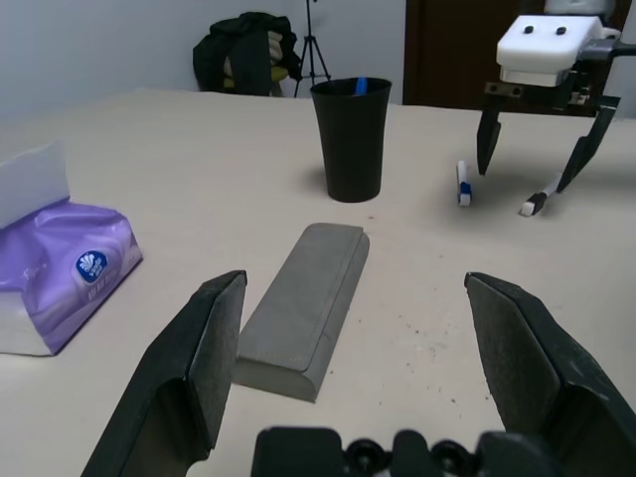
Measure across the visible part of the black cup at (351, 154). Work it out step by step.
Actual size ≈ 13.2 cm
Edges: (351, 79), (351, 202)
Size in pixels = 202 - 79 = 123 px
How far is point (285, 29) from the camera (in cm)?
166.4
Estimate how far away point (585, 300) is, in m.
0.266
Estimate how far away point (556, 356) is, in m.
0.076
